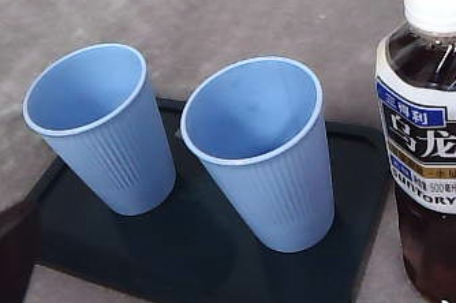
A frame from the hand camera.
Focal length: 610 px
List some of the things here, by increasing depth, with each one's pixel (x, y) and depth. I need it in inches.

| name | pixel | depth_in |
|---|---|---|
| blue plastic cup | [257, 126] | 15.2 |
| blue plastic cup | [94, 105] | 16.9 |

